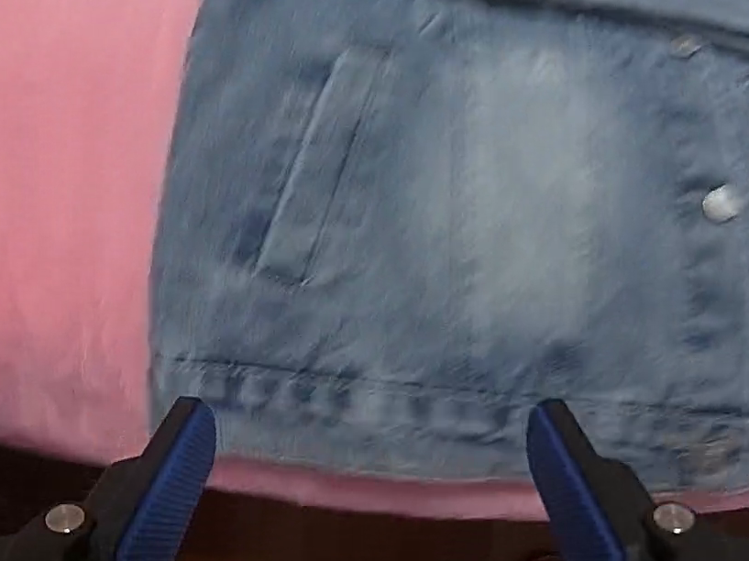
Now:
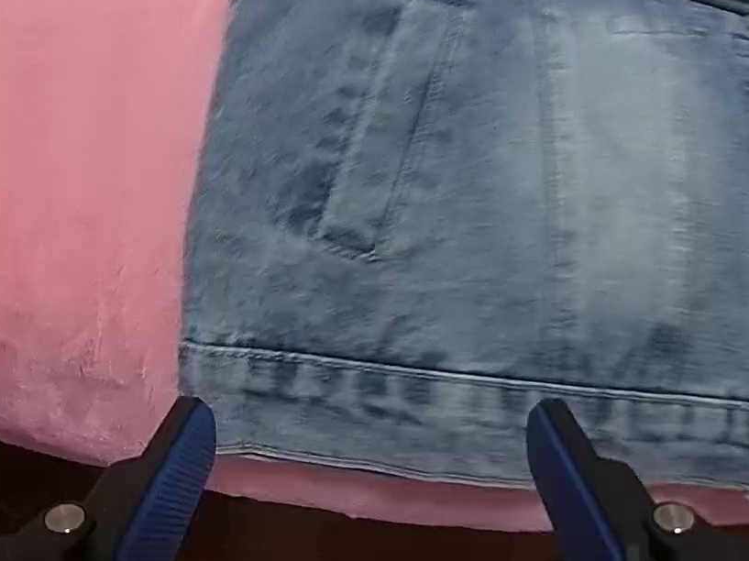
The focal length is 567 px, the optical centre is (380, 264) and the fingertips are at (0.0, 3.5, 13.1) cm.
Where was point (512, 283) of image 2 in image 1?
[421, 307]
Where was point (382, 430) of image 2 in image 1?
[313, 431]
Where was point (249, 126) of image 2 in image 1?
[200, 174]
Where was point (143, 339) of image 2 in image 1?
[120, 357]
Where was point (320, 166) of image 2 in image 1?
[260, 209]
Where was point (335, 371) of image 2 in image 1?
[274, 382]
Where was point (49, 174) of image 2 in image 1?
[37, 217]
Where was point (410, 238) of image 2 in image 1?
[334, 270]
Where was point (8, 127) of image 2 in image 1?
[0, 175]
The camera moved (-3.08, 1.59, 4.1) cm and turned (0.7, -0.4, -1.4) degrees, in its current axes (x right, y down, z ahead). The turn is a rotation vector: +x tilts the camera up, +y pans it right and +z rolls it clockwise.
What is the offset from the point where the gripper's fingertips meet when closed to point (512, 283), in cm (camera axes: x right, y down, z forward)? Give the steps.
In image 1: (421, 307)
Lens distortion: small
Corrected for the turn = (421, 307) rotated by (-0.7, 0.4, 1.4) degrees = (424, 315)
Shift in x = 424 − 512 = -88 px
Pixels from centre = 424 − 380 = 44 px
Depth = (focal length × move right − pixels from centre × move ahead) ÷ shift = (567 × (-3.08) − 44 × 4.1) ÷ (-88) = (-1746.36 − 180.4) ÷ (-88) = -1926.76 ÷ (-88) = 21.9 cm
Right of the camera = (x − centre x) × depth ÷ focal length = (512 − 380) × 21.9 ÷ 567 = 5.1 cm
Down from the camera = (y − centre y) × depth ÷ focal length = (283 − 264) × 21.9 ÷ 567 = 0.7 cm
Offset = (right, down, depth) − fingertips = (5.1, 0.7, 21.9) − (0.0, 3.5, 13.1) = (5.1, -2.8, 8.8) cm
Would the fingertips close on that exact spot? no
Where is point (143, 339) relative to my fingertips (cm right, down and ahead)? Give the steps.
In image 1: (120, 357)
Lens distortion: too large to triangulate
Depth ≈ 21.3 cm
Right of the camera ≈ -9.6 cm
Down from the camera ≈ 3.1 cm
Offset = (right, down, depth) − fingertips = (-9.6, 3.1, 21.3) − (0.0, 3.5, 13.1) = (-9.6, -0.4, 8.2) cm
Would the fingertips close on that exact spot? no
